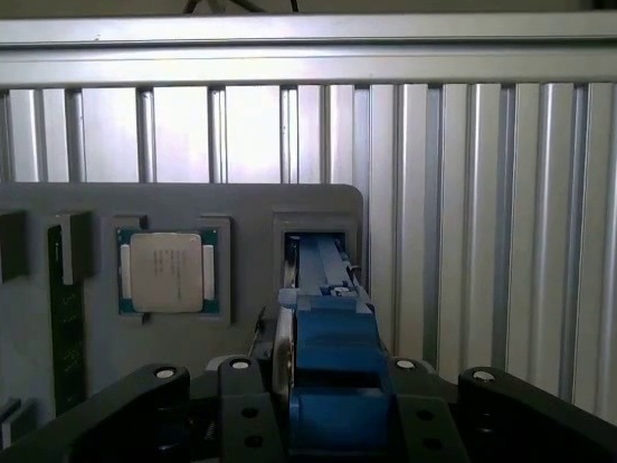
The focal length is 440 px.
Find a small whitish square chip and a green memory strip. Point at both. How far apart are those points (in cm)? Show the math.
Small whitish square chip: at (165, 258), depth ~ 22.5 cm
Green memory strip: at (67, 296), depth ~ 22.7 cm
Gap in the image plane ~ 5.5 cm
Depth gap = 22.7 - 22.5 = 0.2 cm
Total distance = sqrt(gap in the image plane**2 + depth gap**2) = sqrt(5.5**2 + 0.2**2) = 5.5 cm
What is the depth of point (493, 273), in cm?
24.8
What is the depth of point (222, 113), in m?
0.243
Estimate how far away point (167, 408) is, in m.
0.101
